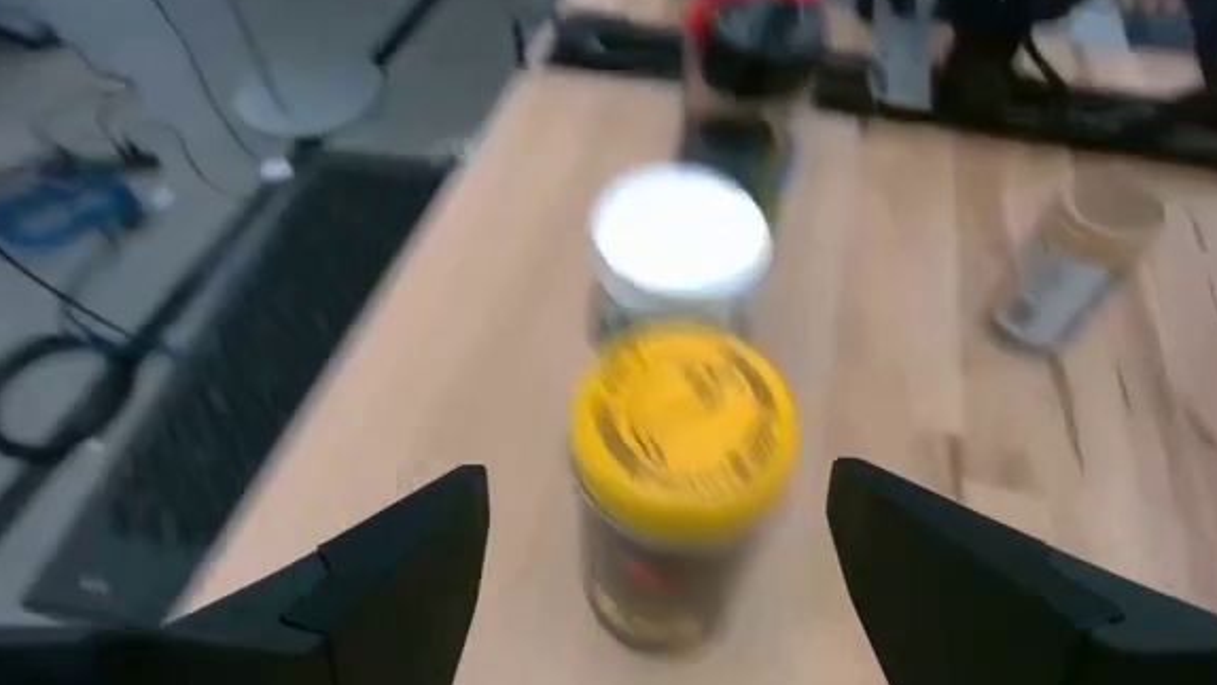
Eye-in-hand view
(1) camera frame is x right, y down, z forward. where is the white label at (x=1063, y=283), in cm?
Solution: (28.0, -5.6, 41.7)
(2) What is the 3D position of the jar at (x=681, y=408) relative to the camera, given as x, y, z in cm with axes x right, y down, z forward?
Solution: (1.6, 0.7, 14.9)
